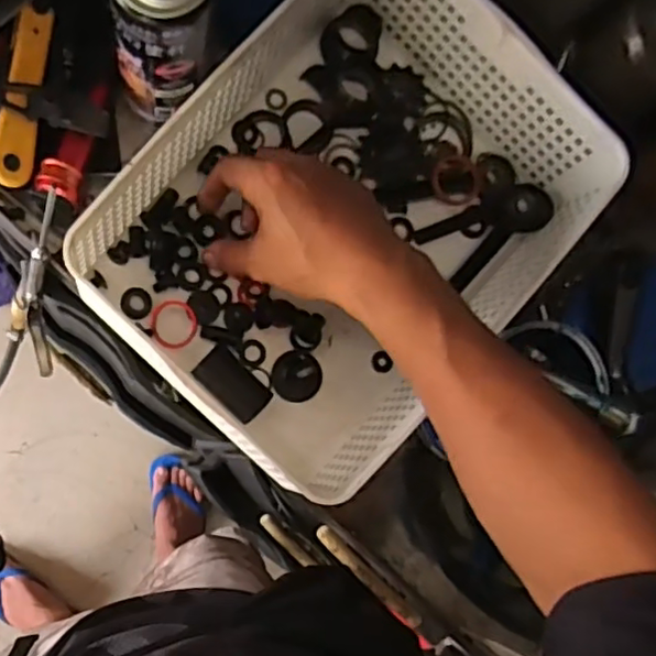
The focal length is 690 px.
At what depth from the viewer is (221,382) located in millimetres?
487

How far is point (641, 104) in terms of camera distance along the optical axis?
1.876 feet

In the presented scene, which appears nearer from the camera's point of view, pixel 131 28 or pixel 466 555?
pixel 131 28

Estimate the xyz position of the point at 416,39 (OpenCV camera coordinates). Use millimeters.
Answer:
(56, -205, 593)

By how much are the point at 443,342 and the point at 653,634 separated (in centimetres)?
17.7

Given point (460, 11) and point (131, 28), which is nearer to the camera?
point (131, 28)

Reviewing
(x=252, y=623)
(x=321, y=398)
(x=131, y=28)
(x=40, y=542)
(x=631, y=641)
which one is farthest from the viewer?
(x=40, y=542)

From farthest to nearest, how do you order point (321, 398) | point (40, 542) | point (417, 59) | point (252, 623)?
point (40, 542) > point (417, 59) > point (321, 398) > point (252, 623)

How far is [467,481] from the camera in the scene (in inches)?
16.73

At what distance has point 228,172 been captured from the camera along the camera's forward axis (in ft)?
1.585

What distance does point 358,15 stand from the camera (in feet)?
1.949

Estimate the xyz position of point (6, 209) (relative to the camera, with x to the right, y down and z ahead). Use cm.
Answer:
(-24.2, -8.9, 50.8)

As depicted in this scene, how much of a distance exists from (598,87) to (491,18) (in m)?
0.091

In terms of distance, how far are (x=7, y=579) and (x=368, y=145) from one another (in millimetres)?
1054

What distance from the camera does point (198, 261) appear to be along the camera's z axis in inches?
20.59

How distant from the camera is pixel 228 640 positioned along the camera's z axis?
46.0cm

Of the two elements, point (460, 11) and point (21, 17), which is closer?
point (21, 17)

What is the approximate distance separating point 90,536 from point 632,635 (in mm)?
1165

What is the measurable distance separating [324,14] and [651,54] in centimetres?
21.7

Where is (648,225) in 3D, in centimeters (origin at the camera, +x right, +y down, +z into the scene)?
(25.5, -7.3, 66.7)

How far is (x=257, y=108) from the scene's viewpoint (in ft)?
1.852

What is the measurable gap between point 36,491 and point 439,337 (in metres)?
1.099

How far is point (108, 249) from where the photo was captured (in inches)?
19.55
